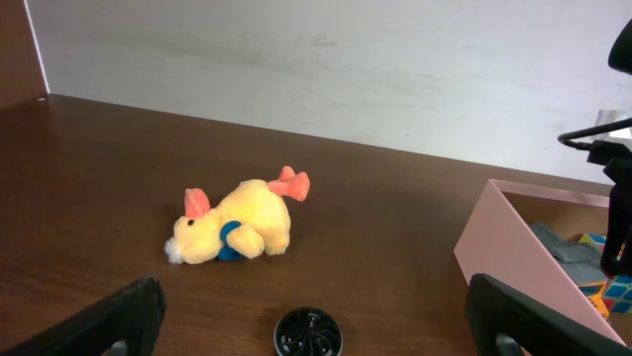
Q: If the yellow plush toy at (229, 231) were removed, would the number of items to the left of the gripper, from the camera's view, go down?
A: yes
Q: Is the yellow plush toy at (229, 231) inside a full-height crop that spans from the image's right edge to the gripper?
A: no
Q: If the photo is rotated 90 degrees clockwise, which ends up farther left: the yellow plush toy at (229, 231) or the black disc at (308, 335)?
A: the black disc
